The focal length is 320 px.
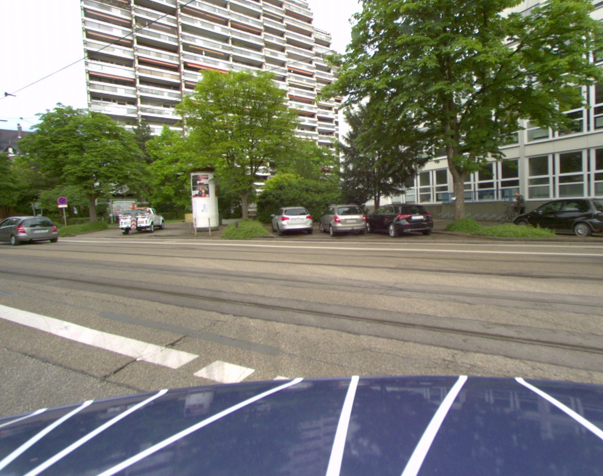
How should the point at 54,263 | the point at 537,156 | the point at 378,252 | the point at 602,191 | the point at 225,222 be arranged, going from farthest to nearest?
the point at 225,222 > the point at 537,156 > the point at 602,191 > the point at 54,263 > the point at 378,252

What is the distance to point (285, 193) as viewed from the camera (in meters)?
25.5

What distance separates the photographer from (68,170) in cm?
2855

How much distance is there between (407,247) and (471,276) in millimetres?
4832

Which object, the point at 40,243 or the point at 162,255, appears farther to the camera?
the point at 40,243

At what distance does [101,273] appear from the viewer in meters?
9.71

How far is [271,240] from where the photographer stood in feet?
52.3

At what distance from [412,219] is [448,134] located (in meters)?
3.99

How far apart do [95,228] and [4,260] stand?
18.5 meters

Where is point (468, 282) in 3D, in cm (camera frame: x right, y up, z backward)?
(318, -85, -561)

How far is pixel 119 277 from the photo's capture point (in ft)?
28.8

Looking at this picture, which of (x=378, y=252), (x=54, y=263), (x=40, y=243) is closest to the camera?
(x=378, y=252)

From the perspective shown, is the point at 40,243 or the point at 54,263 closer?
the point at 54,263

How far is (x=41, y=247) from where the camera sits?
18.9 metres

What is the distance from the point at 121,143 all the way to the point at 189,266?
2637 centimetres

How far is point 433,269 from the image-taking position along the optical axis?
6.90m

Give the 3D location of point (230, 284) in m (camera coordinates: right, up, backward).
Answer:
(-1.37, -0.94, -7.06)

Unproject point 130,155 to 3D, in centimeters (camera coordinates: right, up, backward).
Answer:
(-1499, 762, -3172)

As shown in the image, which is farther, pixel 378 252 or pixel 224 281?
pixel 378 252

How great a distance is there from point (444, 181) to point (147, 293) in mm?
28039

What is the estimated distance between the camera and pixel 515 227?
35.1 feet

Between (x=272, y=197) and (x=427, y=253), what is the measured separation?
17.2 meters

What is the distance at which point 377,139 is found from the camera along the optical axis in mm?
13901
